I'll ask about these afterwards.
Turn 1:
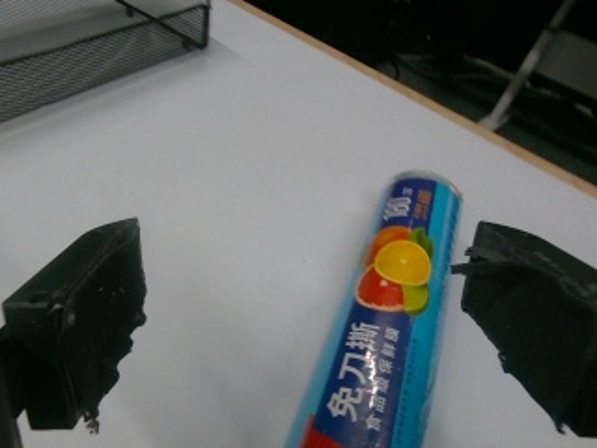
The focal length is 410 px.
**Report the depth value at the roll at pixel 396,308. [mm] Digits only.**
216

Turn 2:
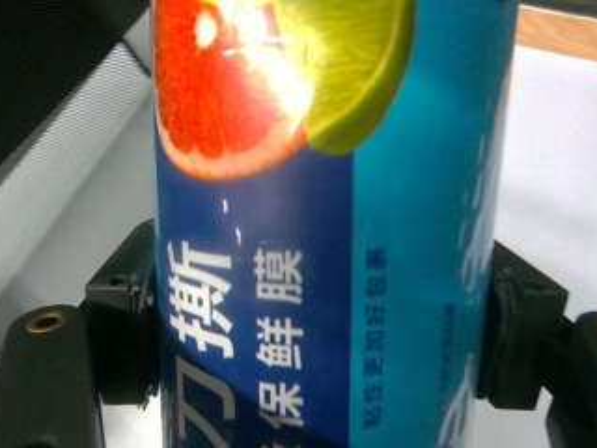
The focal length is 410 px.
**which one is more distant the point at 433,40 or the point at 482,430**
point at 482,430

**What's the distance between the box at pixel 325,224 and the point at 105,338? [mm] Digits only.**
45

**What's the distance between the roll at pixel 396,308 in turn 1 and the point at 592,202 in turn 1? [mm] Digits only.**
310

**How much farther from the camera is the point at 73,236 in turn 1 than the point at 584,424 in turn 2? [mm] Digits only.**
207

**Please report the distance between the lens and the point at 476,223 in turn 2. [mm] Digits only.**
62

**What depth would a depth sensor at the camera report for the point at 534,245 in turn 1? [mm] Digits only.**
80

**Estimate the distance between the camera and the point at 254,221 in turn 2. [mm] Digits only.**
52

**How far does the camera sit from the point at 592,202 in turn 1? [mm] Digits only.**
413

